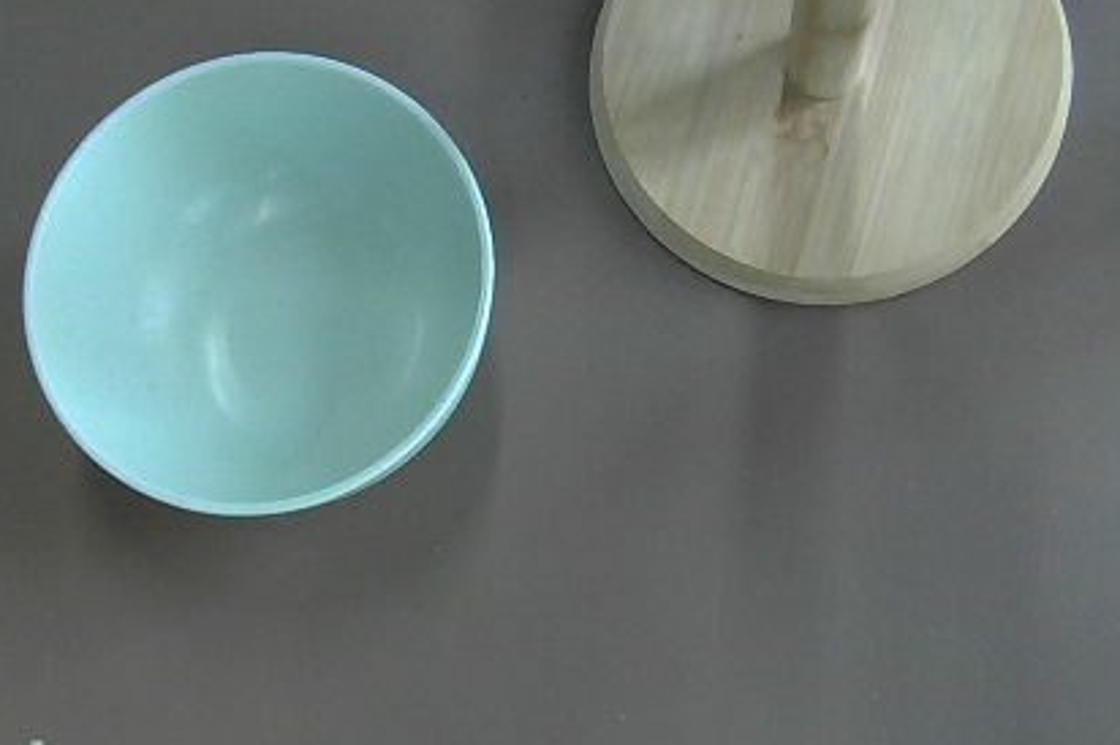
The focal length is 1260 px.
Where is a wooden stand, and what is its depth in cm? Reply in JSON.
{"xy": [833, 80], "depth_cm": 38.0}
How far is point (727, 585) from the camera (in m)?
0.383
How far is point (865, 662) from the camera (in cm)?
37.6
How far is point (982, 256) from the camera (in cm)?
39.2
